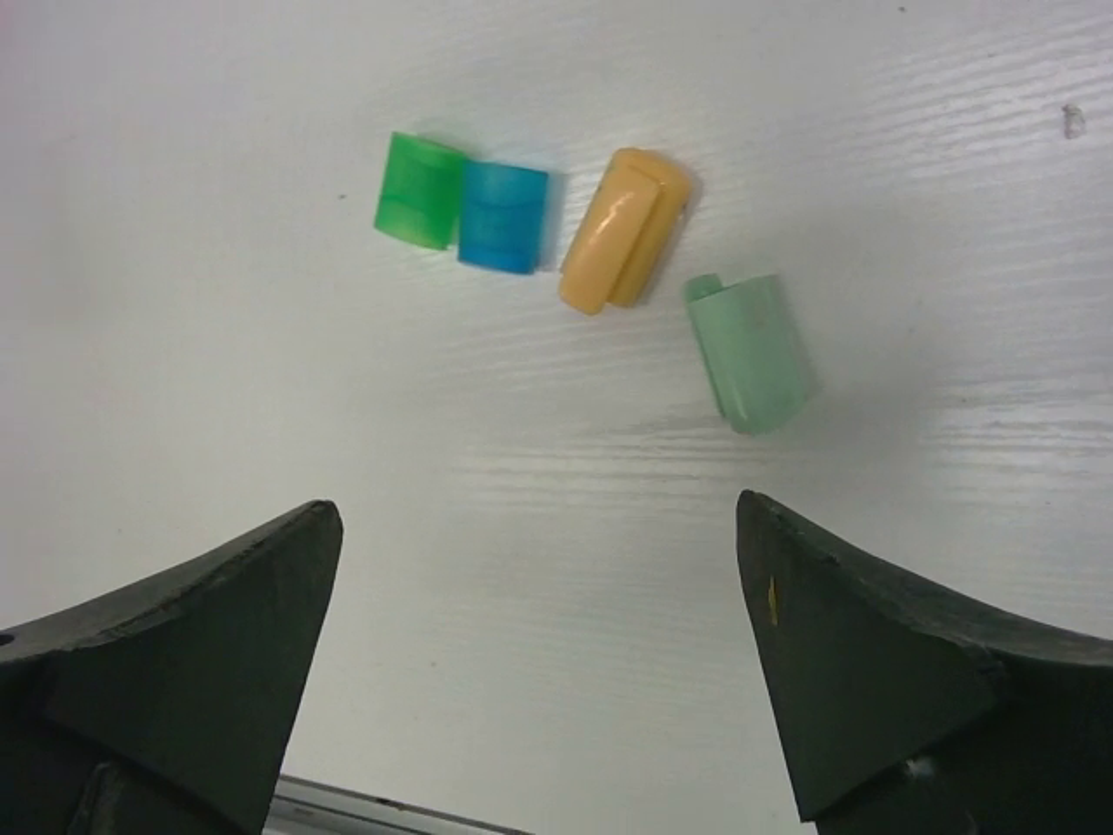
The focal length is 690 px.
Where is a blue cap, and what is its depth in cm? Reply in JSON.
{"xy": [505, 195], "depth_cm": 19.9}
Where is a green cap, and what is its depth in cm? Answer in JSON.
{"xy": [423, 181], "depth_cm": 20.9}
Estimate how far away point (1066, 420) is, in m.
0.165
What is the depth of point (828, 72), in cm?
16.6
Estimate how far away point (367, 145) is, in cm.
22.8
